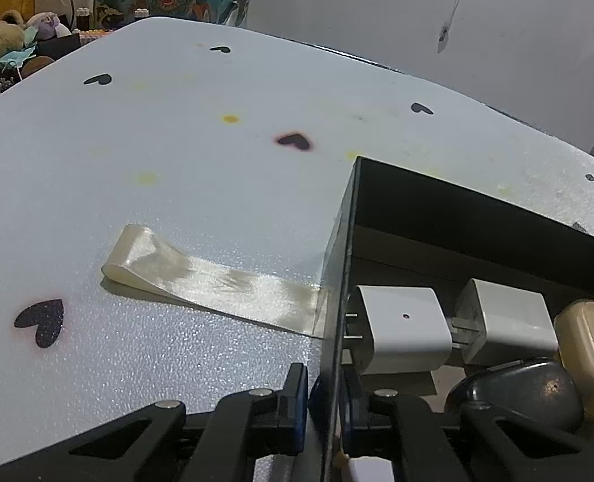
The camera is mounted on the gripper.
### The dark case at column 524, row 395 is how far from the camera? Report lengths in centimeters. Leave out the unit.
16.7

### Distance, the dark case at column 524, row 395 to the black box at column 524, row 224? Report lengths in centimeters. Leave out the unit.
10.2

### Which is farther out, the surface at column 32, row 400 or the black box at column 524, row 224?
black box at column 524, row 224

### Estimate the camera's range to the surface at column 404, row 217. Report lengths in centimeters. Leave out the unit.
23.2

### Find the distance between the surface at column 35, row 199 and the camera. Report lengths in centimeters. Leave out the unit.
24.6

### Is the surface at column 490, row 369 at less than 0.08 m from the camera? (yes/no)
No

